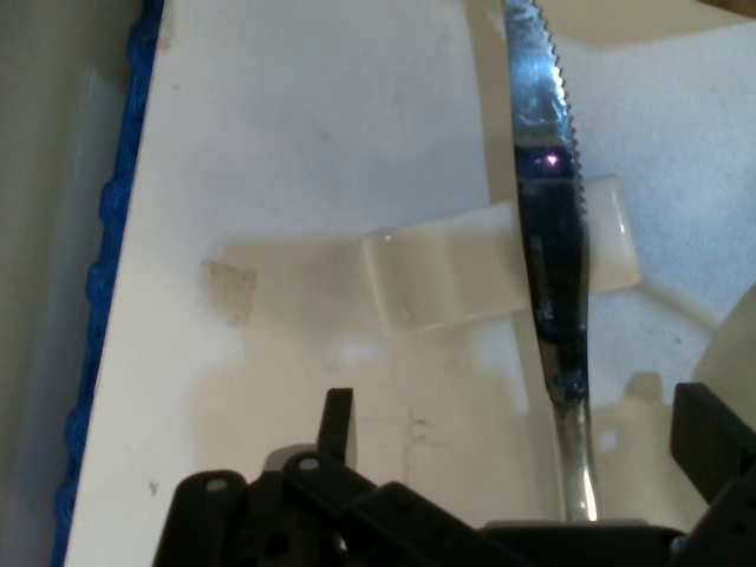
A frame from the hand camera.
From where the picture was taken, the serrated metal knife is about 19 cm away.
